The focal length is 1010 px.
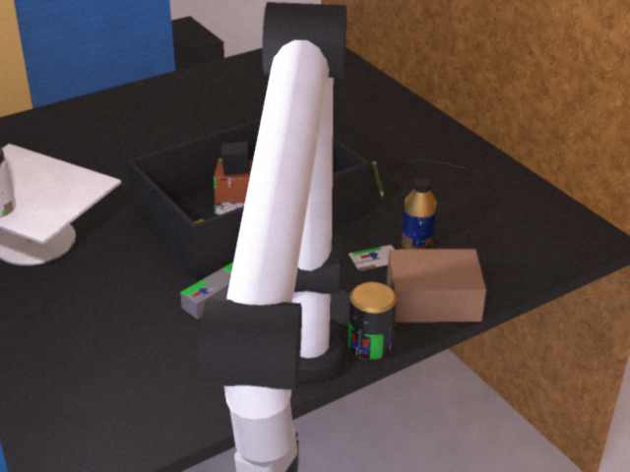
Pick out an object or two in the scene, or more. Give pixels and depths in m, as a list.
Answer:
- block [235, 158]: 1.922 m
- card [371, 258]: 1.868 m

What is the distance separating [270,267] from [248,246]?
0.036m

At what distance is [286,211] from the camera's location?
41.09 inches

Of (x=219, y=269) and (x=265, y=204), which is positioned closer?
(x=265, y=204)

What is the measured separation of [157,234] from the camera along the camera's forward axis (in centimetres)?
189.7

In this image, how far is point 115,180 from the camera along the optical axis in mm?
1856

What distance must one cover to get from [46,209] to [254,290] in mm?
890

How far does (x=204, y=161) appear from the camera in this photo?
200.6 cm

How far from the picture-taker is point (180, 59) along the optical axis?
3.508 metres

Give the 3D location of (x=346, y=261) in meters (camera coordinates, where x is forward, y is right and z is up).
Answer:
(1.862, 0.057, -0.046)

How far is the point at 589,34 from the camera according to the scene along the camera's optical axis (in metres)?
1.862

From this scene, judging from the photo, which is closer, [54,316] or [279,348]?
[279,348]

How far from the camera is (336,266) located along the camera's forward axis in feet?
4.878

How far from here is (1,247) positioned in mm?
1870

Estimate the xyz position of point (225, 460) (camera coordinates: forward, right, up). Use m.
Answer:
(2.316, -0.204, -0.516)

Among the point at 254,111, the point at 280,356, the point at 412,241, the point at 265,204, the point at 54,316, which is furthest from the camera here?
the point at 254,111

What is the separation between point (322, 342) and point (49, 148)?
35.16 inches

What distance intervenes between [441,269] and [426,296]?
63mm
